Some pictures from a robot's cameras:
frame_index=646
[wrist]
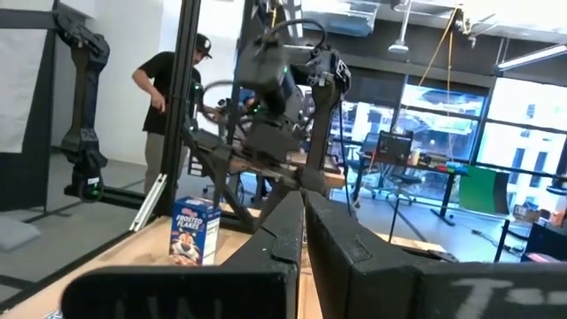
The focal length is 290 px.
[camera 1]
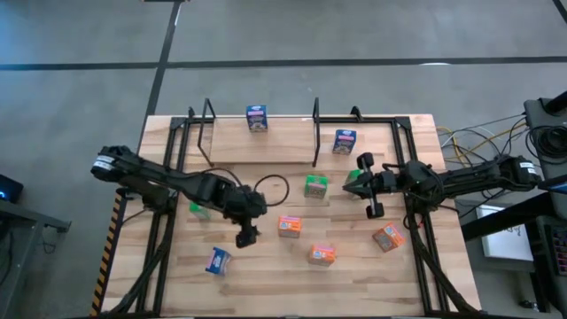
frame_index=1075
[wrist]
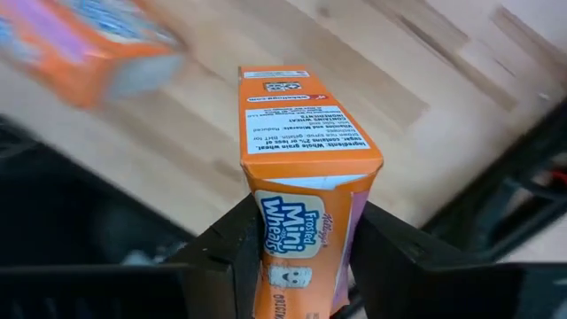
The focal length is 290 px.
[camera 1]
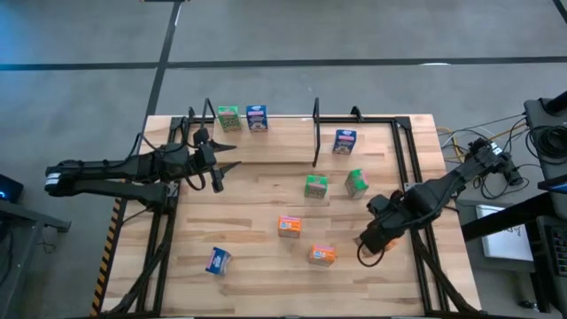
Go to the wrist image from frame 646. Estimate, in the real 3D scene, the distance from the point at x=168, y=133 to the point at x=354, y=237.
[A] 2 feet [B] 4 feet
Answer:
[A]
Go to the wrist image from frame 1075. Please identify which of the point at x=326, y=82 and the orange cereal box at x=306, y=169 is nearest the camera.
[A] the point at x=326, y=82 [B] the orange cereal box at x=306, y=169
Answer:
[B]
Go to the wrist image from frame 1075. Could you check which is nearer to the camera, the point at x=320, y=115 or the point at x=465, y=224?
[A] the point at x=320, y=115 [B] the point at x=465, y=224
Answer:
[A]
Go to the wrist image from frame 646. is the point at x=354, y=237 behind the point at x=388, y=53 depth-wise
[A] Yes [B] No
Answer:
[B]
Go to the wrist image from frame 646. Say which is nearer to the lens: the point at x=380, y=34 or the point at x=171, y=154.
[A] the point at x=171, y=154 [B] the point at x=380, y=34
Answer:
[A]
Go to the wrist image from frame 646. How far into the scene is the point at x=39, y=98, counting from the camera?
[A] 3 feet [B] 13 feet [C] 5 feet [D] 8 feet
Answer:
[D]
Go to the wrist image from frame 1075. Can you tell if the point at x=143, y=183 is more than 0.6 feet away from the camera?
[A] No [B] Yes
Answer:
[B]
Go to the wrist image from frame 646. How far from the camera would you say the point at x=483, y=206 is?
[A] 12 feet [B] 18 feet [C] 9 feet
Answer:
[A]
